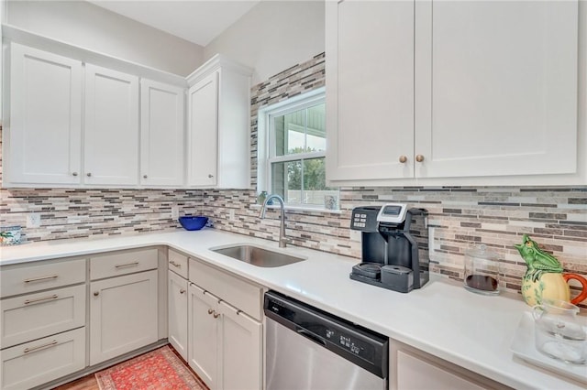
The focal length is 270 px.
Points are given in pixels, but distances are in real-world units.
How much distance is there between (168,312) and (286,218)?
1223 millimetres

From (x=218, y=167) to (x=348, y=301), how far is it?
1.59 m

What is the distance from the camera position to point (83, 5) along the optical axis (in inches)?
89.8

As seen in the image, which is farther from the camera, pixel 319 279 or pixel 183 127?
pixel 183 127

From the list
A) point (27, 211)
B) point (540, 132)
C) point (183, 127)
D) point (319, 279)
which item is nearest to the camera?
point (540, 132)

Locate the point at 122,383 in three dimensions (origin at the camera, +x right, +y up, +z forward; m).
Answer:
(-1.13, -1.25, 1.80)

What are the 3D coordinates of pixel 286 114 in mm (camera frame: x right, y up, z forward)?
(-56, 652, 2211)

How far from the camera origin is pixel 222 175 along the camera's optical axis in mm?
2197

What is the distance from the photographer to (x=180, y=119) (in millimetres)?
2545

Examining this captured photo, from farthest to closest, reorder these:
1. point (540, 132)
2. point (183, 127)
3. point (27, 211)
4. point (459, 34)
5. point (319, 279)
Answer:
point (183, 127) > point (27, 211) > point (319, 279) > point (459, 34) > point (540, 132)

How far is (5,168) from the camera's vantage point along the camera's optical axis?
178cm

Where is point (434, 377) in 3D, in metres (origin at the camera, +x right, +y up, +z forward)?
(0.38, -0.50, 0.74)

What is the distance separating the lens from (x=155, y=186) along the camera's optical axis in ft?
7.89

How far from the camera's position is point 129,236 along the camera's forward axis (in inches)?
96.0

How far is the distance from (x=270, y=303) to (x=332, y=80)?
108 cm

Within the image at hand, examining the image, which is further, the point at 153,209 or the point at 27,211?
the point at 153,209

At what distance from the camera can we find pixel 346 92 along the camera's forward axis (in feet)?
4.11

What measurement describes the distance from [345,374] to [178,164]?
7.29 feet

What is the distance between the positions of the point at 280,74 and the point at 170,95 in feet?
3.60

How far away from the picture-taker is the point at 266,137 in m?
2.34

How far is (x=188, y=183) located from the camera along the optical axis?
8.36ft

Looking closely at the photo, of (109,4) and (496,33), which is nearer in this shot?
(496,33)

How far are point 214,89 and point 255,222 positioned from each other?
1.16m
